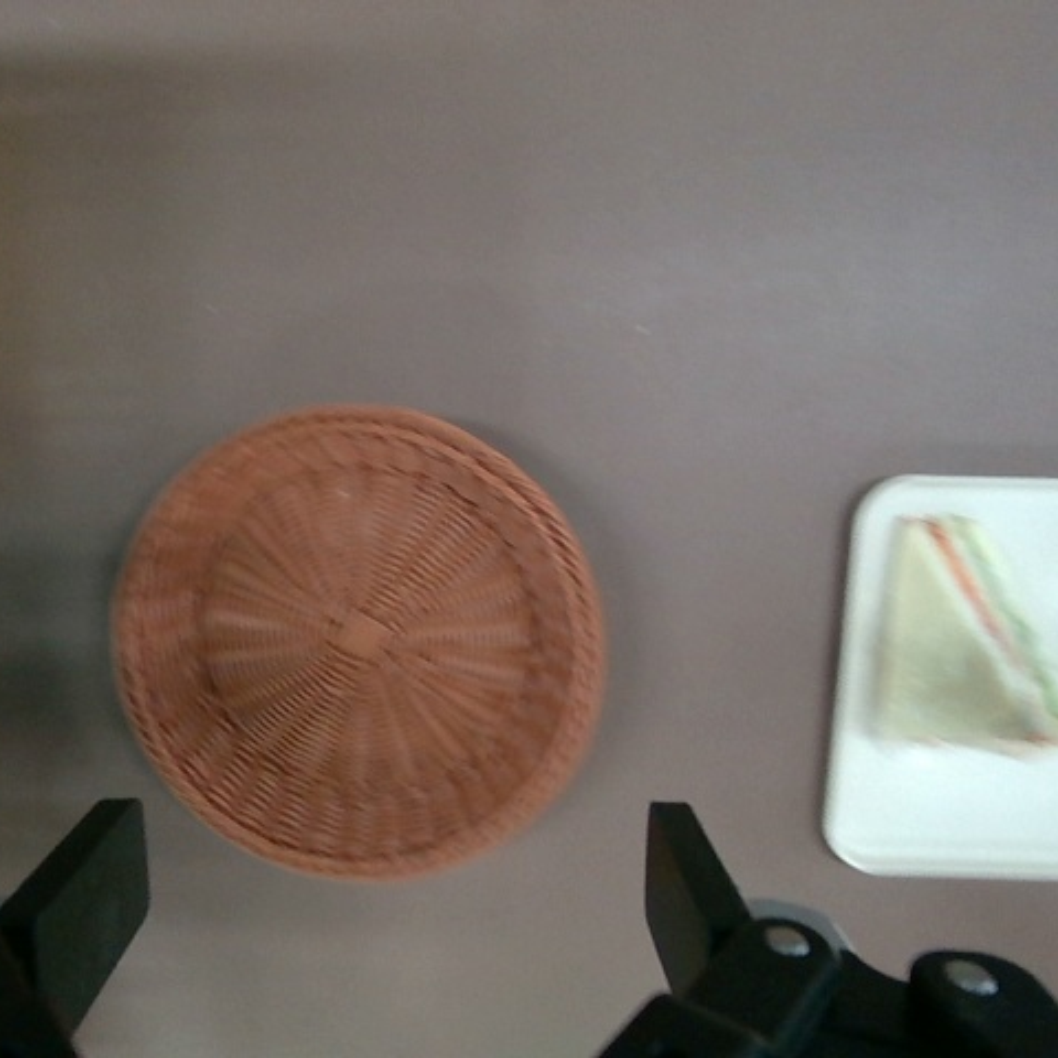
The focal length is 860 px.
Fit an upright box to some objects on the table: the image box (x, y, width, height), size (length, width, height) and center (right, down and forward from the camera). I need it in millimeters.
1. brown wicker basket: [115, 406, 489, 473]; [284, 281, 60]; [-103, 70, 527] mm

